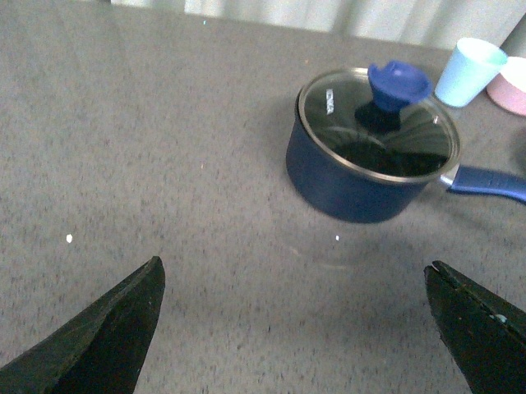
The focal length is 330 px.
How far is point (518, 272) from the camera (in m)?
0.347
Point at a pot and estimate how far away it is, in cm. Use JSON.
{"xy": [366, 176], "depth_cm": 28.2}
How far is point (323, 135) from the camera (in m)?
0.308
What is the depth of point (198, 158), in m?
0.379
